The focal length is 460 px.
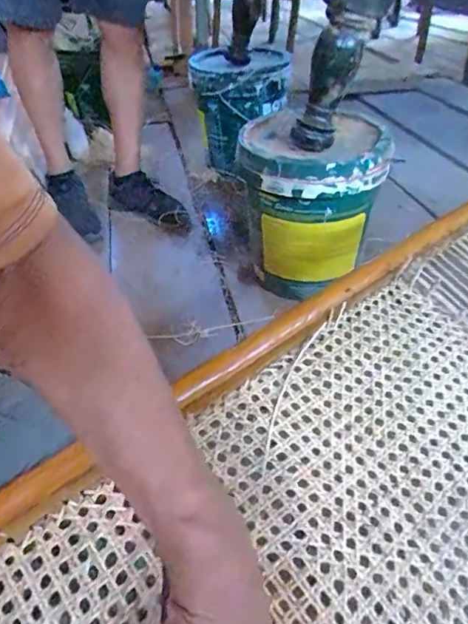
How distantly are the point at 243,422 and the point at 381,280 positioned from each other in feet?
0.737

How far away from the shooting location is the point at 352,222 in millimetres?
903

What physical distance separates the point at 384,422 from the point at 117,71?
4.145 ft

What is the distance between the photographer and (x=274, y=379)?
0.406m

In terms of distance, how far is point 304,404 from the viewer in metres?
0.396

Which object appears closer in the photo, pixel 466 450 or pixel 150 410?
pixel 150 410

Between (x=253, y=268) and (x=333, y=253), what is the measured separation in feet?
0.770

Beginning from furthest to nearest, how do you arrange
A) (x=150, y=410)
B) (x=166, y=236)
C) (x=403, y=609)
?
(x=166, y=236)
(x=403, y=609)
(x=150, y=410)

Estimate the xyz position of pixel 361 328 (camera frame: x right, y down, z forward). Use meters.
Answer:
(0.124, 0.016, 0.449)

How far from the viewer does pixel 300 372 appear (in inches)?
16.29

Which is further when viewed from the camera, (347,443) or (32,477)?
(347,443)

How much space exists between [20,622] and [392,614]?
0.239m

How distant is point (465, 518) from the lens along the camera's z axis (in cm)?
35.7

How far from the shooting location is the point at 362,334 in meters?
0.446

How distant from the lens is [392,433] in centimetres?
39.1

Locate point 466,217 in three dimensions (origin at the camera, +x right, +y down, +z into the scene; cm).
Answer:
(28.4, -11.5, 56.2)

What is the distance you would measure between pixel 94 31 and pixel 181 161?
50.7 centimetres

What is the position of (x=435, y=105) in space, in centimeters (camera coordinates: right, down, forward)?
(107.6, -110.6, 246.7)

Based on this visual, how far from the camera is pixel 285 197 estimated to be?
2.827ft

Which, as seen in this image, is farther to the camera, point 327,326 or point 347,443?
point 327,326

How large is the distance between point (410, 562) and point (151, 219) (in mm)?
1164

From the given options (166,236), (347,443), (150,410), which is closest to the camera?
(150,410)

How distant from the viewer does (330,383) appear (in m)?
0.412
